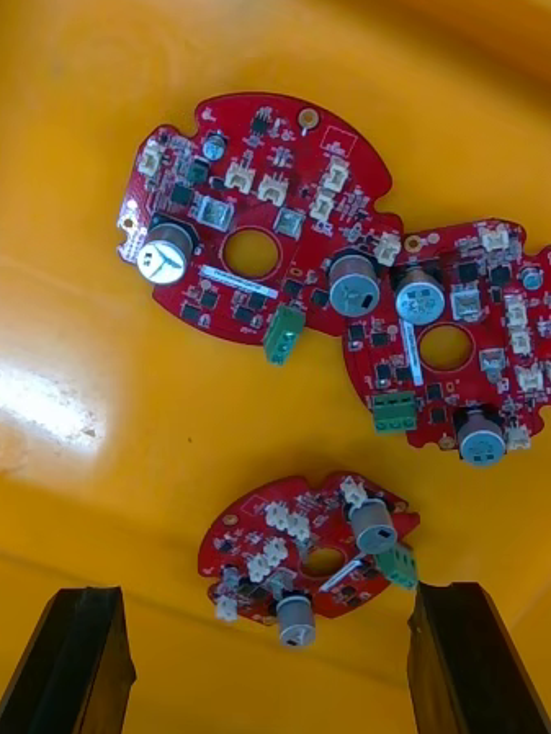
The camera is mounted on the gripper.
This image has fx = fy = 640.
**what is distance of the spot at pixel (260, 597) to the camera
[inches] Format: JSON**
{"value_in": 11.4}

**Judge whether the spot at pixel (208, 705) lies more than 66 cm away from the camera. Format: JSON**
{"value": false}

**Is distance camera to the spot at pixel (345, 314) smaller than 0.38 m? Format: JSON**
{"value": true}

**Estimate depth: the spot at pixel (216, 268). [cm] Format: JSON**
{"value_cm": 22.1}

